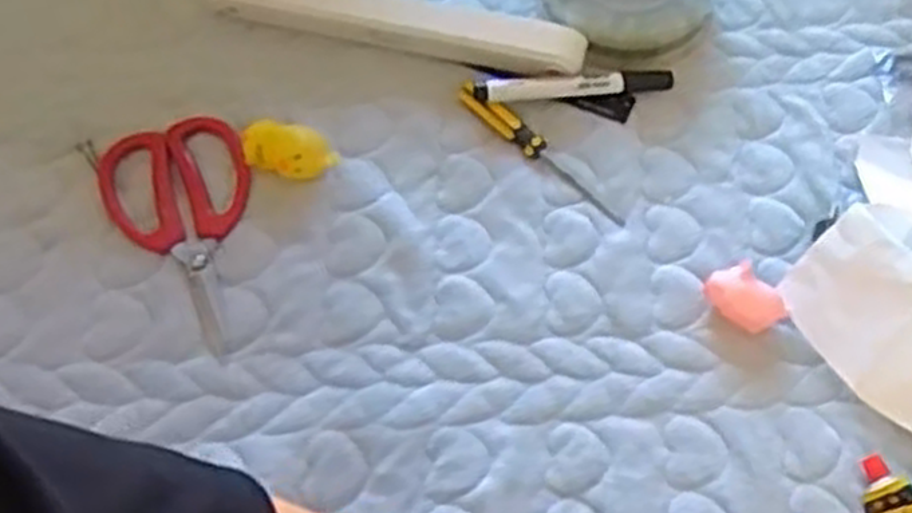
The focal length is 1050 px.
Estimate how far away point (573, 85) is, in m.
0.693
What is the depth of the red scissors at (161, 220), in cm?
63.5
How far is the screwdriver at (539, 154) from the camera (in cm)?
67.8
